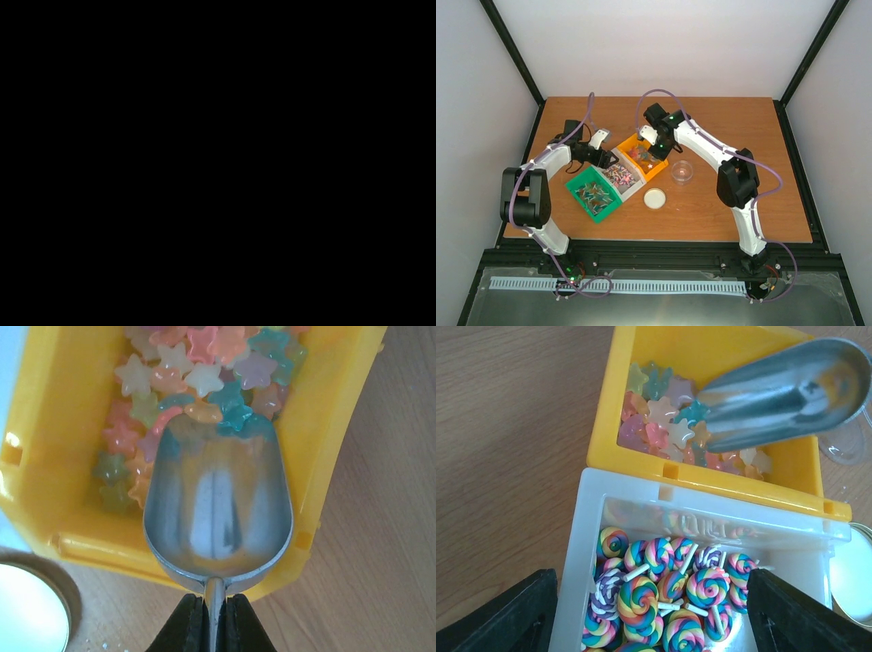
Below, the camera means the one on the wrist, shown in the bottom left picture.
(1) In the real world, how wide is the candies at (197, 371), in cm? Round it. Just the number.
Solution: 2
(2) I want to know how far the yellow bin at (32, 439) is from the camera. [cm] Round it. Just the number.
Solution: 10
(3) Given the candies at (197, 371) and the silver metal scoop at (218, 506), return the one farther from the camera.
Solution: candies
